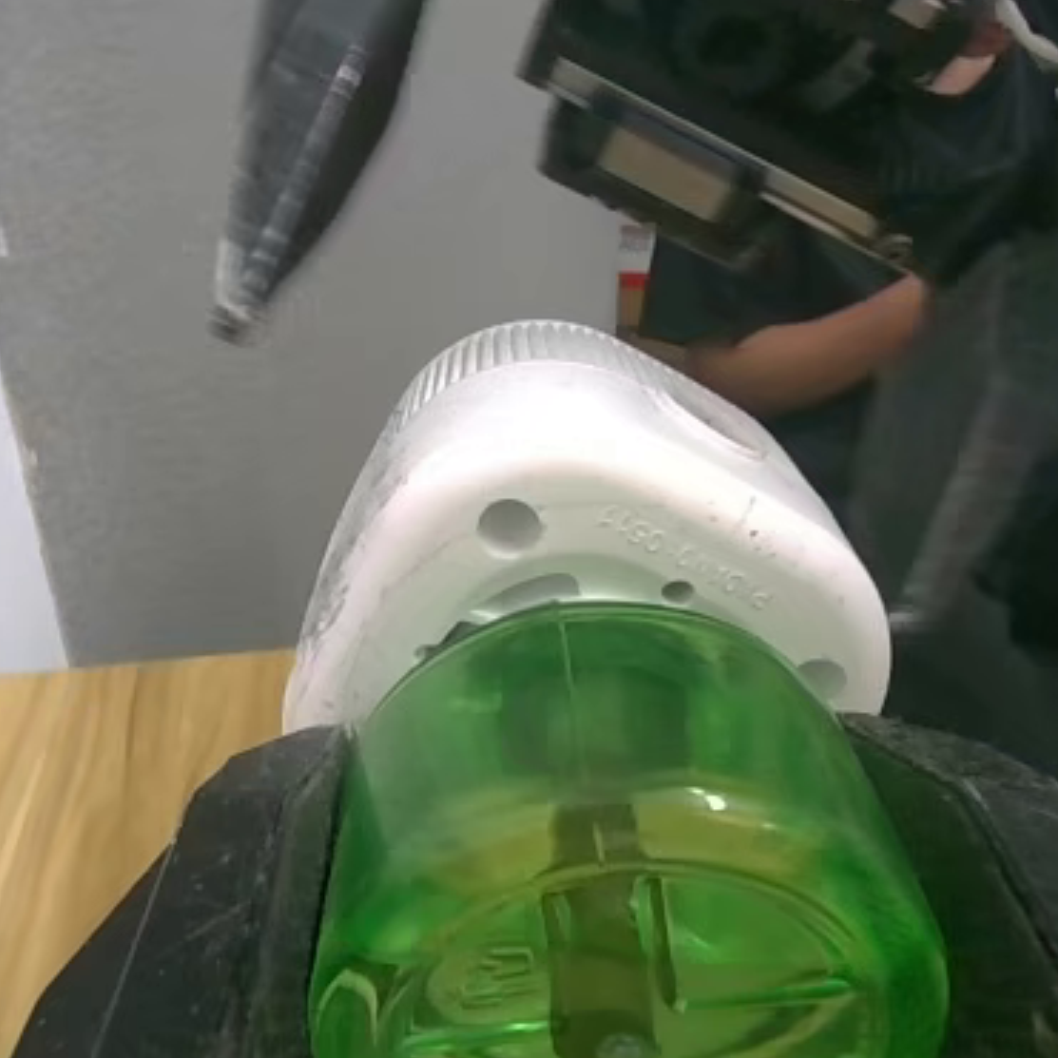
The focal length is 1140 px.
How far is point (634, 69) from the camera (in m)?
0.146
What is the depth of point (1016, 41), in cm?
14.0
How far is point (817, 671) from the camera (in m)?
0.101
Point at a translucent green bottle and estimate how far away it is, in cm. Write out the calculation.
Location: (631, 973)
Opposite edges: (326, 916), (928, 916)
Size in pixels = 928 - 326 = 602 px
Actual size ≈ 3.9 cm
Depth = focal length * actual size / size in pixels = 1140 * 3.9 / 602 = 7.4 cm
